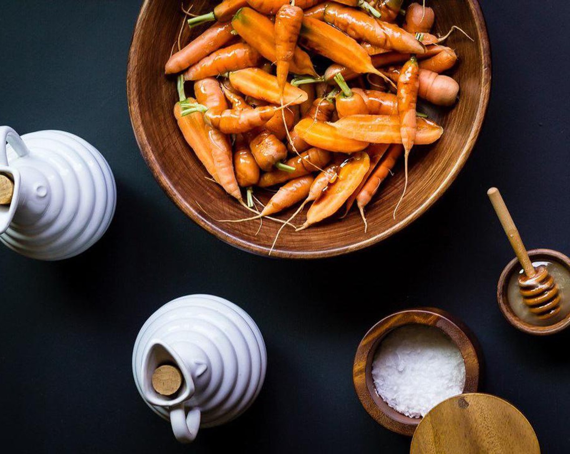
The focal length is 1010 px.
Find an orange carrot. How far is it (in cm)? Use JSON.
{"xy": [407, 111], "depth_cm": 69.5}
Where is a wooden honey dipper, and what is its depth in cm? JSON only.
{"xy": [532, 276], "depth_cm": 71.7}
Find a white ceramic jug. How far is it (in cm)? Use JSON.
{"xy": [200, 362], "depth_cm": 69.2}
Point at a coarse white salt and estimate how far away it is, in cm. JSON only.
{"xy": [417, 369], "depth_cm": 76.1}
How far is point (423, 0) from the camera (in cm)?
69.8
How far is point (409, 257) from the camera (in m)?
0.779
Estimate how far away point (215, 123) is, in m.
0.721
